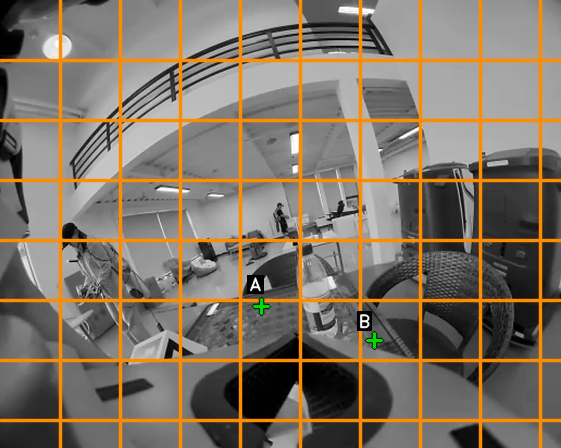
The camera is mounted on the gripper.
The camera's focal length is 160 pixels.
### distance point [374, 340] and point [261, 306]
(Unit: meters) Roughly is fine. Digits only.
0.4

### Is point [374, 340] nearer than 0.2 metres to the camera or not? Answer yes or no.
no

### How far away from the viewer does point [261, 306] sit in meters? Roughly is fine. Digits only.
0.6

